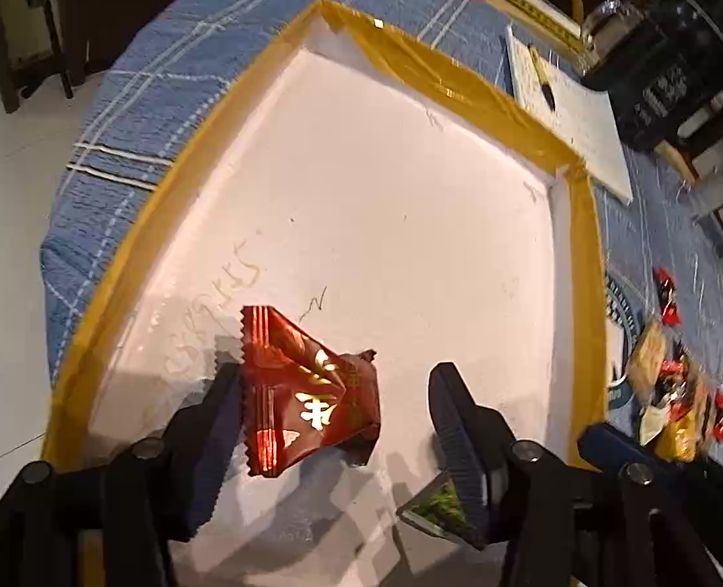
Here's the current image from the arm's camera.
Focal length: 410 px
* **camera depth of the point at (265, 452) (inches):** 4.2
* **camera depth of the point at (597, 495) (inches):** 2.7
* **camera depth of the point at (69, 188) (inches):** 7.2
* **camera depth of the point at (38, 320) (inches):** 28.2
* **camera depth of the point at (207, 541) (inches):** 4.9
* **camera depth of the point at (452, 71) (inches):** 9.4
